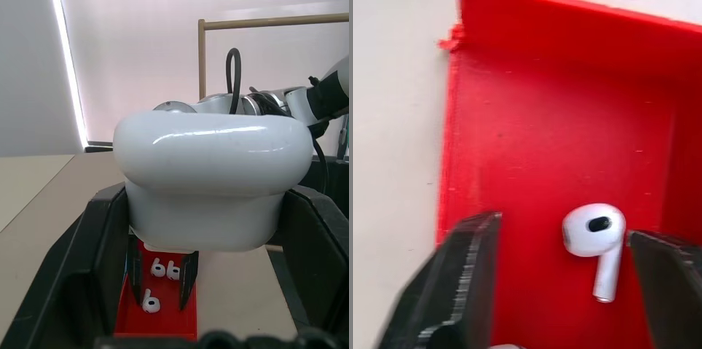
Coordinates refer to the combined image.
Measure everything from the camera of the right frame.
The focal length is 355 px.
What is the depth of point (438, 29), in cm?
9.9
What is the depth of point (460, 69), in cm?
9.9
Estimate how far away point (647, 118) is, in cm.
11.0
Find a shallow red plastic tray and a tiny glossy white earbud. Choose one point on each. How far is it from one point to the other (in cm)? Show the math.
Shallow red plastic tray: at (556, 134), depth ≈ 10.6 cm
Tiny glossy white earbud: at (595, 239), depth ≈ 9.8 cm
Difference across the image ≈ 3.3 cm
Depth difference = 10.6 - 9.8 = 0.8 cm
Straight-line distance = √(difference across the image² + depth difference²) = √(3.3² + 0.8²) = 3.4 cm
